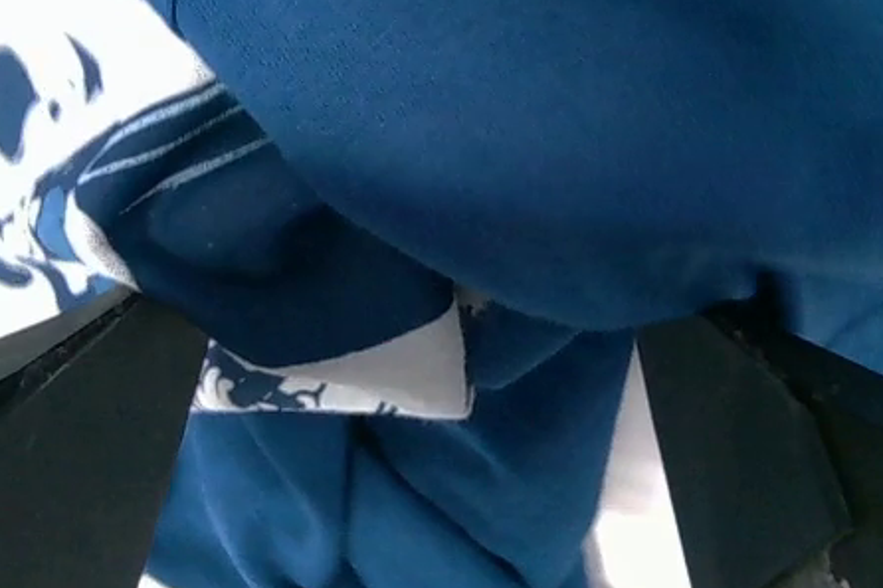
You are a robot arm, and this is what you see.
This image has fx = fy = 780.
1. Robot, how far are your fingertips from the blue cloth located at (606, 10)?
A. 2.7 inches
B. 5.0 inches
A.
